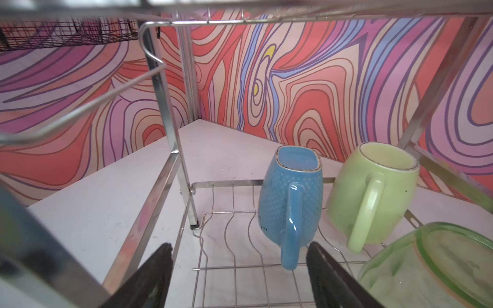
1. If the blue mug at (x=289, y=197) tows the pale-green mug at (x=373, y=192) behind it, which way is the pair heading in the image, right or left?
Left
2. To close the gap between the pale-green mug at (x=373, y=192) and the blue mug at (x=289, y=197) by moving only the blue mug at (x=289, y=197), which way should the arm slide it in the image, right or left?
Right
